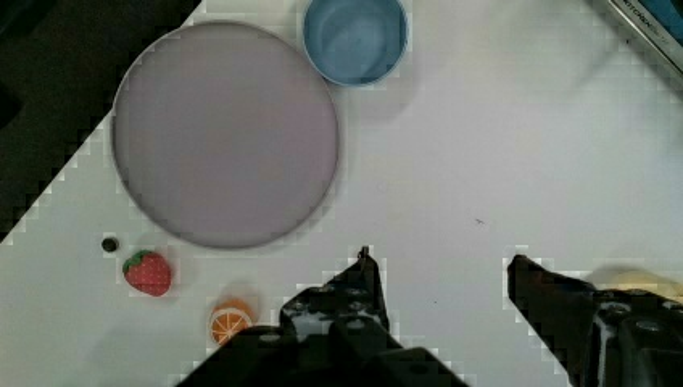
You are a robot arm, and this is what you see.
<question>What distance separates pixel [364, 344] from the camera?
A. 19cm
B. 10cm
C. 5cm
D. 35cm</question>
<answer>B</answer>
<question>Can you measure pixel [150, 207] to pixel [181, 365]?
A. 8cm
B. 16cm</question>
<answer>B</answer>
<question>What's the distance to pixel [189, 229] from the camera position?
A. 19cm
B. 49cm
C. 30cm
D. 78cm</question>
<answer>B</answer>
